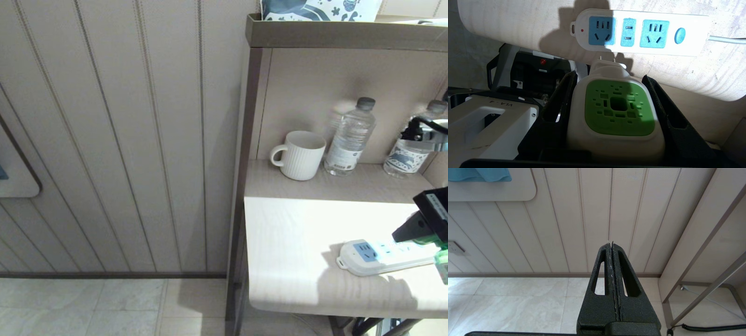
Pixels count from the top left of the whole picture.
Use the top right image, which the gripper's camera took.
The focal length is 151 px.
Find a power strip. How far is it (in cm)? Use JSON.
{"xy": [641, 32], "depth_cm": 18.4}
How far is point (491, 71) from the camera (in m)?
0.770
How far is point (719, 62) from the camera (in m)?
0.230
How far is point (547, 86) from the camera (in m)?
0.790
